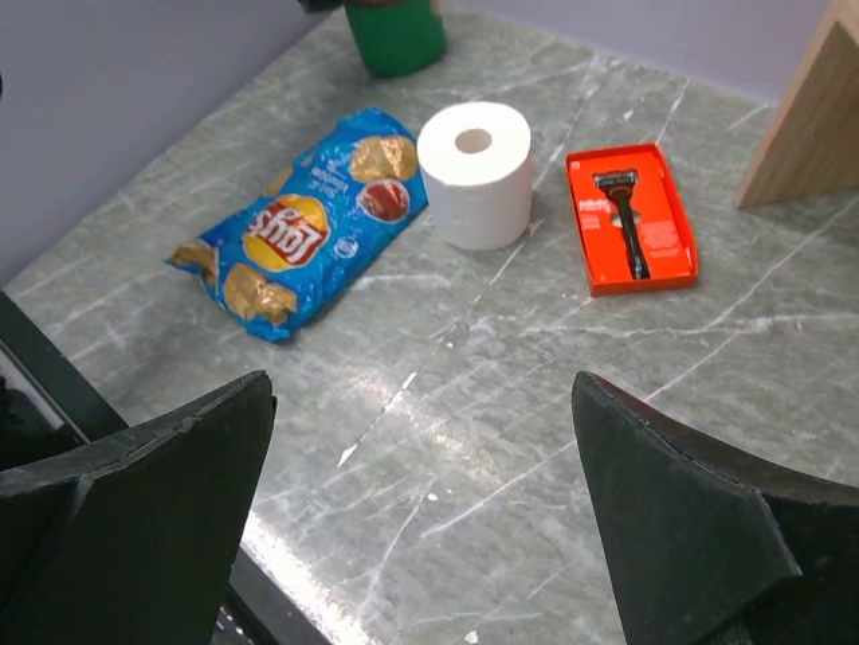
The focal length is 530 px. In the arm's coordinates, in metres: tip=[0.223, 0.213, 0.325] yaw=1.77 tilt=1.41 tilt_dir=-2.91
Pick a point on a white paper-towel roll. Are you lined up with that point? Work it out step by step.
White paper-towel roll: at (475, 144)
Spot straight below the gripper: (505, 541)
Gap right in the picture: about -0.002 m
Gap up in the picture: about 0.344 m
Picture right, in the arm's axes = (cos(yaw), sin(yaw)) = (cos(1.77), sin(1.77)) = (-0.198, 0.980)
Picture up, in the arm's axes = (-sin(yaw), cos(yaw)) = (-0.980, -0.198)
Move = gap right * picture right + gap up * picture up = -0.002 * (-0.198, 0.980) + 0.344 * (-0.980, -0.198) = (-0.337, -0.070) m
Target = tip + move = (0.223, 0.213) + (-0.337, -0.070) = (-0.114, 0.143) m
Length of the move = sqrt((-0.337)^2 + (-0.070)^2) = 0.344 m
Lined up (within 0.02 m)? 0.344 >= 0.02, so no
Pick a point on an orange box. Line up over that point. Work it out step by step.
Orange box: at (666, 238)
Spot straight below the gripper: (505, 541)
Gap right in the picture: about 0.174 m
Gap up in the picture: about 0.271 m
Picture right, in the arm's axes = (cos(yaw), sin(yaw)) = (cos(1.77), sin(1.77)) = (-0.198, 0.980)
Picture up, in the arm's axes = (-sin(yaw), cos(yaw)) = (-0.980, -0.198)
Move = gap right * picture right + gap up * picture up = 0.174 * (-0.198, 0.980) + 0.271 * (-0.980, -0.198) = (-0.300, 0.117) m
Target = tip + move = (0.223, 0.213) + (-0.300, 0.117) = (-0.077, 0.330) m
Length of the move = sqrt((-0.300)^2 + 0.117^2) = 0.322 m
Lined up before moving (within 0.02 m)? 0.322 >= 0.02, so no
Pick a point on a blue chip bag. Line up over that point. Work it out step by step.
Blue chip bag: at (278, 258)
Spot straight below the gripper: (505, 541)
Gap right in the picture: about -0.222 m
Gap up in the picture: about 0.277 m
Picture right, in the arm's axes = (cos(yaw), sin(yaw)) = (cos(1.77), sin(1.77)) = (-0.198, 0.980)
Picture up, in the arm's axes = (-sin(yaw), cos(yaw)) = (-0.980, -0.198)
Move = gap right * picture right + gap up * picture up = -0.222 * (-0.198, 0.980) + 0.277 * (-0.980, -0.198) = (-0.228, -0.272) m
Target = tip + move = (0.223, 0.213) + (-0.228, -0.272) = (-0.005, -0.059) m
Length of the move = sqrt((-0.228)^2 + (-0.272)^2) = 0.355 m
Lined up before moving (within 0.02 m)? 0.355 >= 0.02, so no
